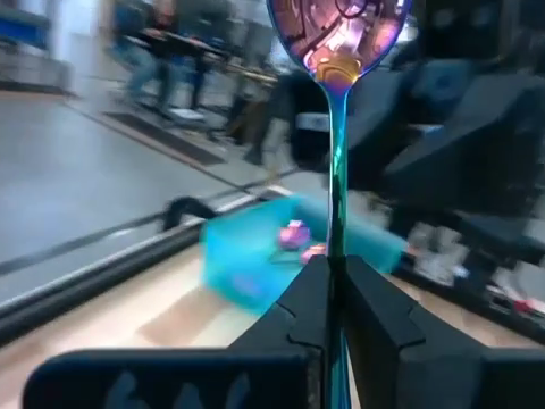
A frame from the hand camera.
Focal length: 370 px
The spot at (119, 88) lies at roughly four hundred ninety-three centimetres from the camera.
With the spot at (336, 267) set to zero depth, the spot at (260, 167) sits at three hundred seventy-eight centimetres.
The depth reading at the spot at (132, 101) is four hundred sixty-three centimetres.
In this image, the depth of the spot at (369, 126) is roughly fifteen centimetres.
